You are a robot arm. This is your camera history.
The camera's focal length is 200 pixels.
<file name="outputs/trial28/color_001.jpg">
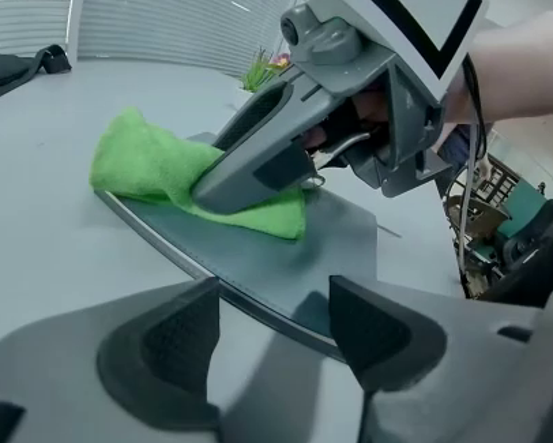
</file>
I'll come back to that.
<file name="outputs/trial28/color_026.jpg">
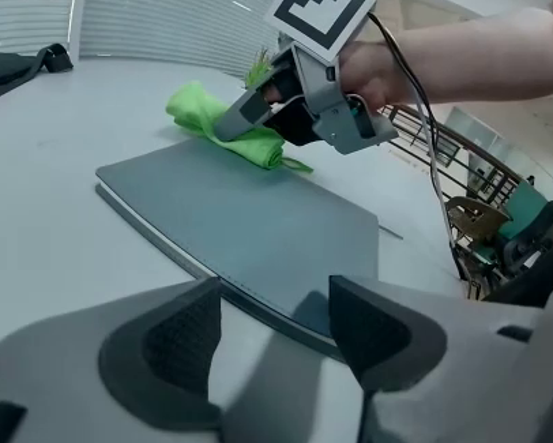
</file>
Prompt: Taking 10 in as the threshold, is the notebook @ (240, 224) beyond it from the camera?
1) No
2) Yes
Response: 1) No

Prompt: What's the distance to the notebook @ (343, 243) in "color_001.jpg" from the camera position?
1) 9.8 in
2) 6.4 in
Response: 2) 6.4 in

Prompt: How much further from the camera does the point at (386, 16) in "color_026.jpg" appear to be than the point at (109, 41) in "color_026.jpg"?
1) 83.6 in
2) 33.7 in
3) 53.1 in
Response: 1) 83.6 in

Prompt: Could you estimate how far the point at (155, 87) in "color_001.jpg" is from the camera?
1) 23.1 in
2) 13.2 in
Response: 2) 13.2 in

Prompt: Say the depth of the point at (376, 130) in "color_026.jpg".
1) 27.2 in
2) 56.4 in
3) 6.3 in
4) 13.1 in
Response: 3) 6.3 in

